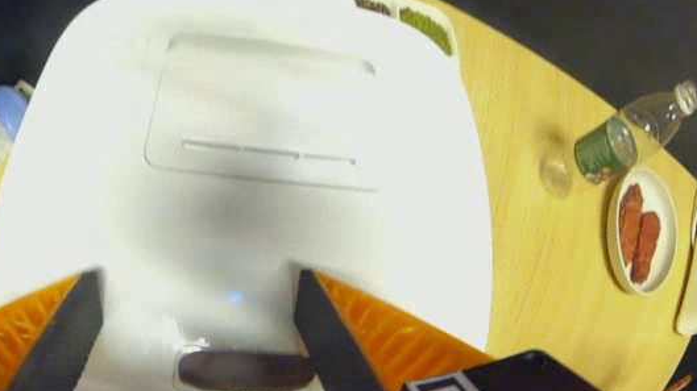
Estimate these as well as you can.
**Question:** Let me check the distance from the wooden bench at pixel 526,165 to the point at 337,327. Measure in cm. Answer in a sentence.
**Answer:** The direct distance between the wooden bench at pixel 526,165 and the point at 337,327 works out to 42.9 centimeters.

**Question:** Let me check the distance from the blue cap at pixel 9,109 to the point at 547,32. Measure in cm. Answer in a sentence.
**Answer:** The direct distance between the blue cap at pixel 9,109 and the point at 547,32 works out to 122.3 centimeters.

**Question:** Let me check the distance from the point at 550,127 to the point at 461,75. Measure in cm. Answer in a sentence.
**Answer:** The direct distance between the point at 550,127 and the point at 461,75 works out to 15.3 centimeters.

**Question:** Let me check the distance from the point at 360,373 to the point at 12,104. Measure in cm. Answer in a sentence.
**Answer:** The direct distance between the point at 360,373 and the point at 12,104 works out to 114.4 centimeters.

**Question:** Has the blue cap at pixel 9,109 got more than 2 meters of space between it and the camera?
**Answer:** no

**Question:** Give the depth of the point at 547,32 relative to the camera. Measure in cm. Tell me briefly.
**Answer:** The point at 547,32 is at a depth of 56.1 centimeters.

